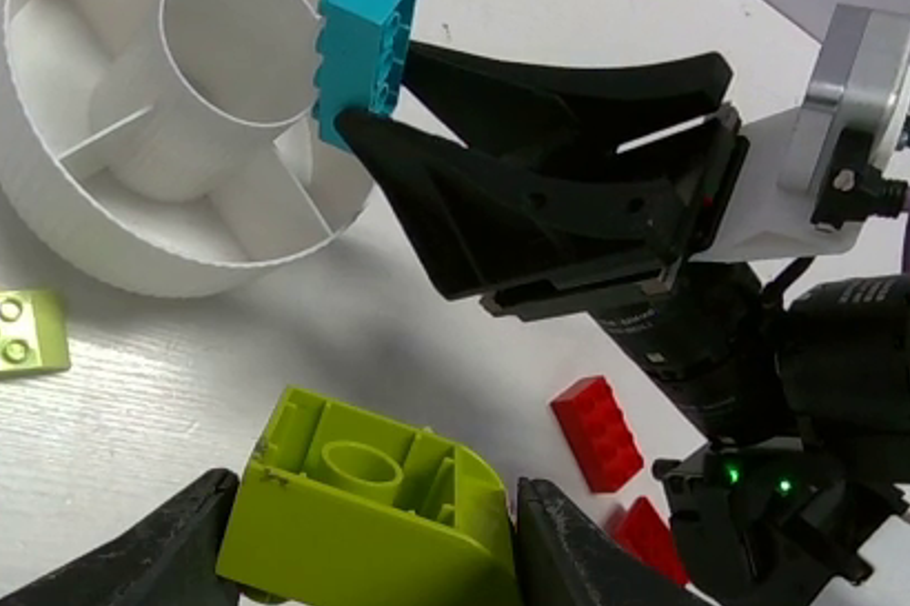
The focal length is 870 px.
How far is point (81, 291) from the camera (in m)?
0.376
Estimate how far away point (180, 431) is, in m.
0.394
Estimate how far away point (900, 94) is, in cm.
24.0
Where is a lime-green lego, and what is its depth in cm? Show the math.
Location: (367, 520)
Opposite edges: (242, 480), (513, 571)
Size in the image = √((513 − 242)² + (571 − 480)²) = 286 px
Actual size ≈ 3.9 cm
Depth = focal length × actual size / size in the image = 870 × 3.9 / 286 = 11.9 cm
